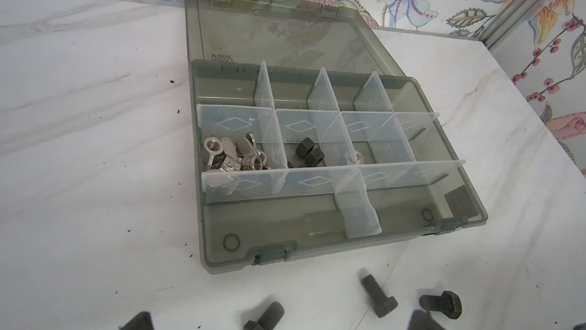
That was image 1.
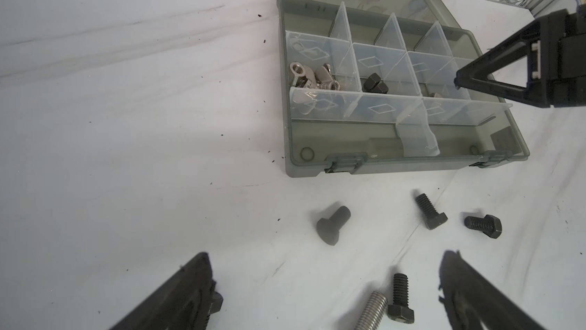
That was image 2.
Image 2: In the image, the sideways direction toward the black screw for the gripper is right.
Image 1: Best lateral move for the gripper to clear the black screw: left.
